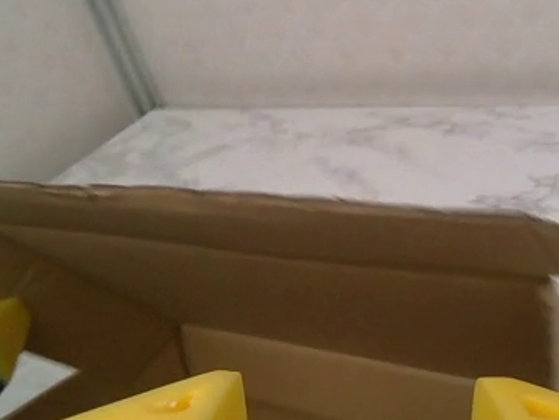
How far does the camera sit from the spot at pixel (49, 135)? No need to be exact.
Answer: 89 centimeters
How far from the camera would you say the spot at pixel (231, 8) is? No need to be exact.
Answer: 80 centimeters
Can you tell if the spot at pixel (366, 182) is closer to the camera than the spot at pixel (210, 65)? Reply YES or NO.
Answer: YES
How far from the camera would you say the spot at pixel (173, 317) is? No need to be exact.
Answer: 37 centimeters
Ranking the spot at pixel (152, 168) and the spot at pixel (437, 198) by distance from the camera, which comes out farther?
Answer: the spot at pixel (152, 168)
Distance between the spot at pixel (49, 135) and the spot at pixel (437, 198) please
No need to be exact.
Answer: 58 centimeters
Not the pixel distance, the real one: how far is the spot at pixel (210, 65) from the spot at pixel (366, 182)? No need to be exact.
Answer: 39 centimeters
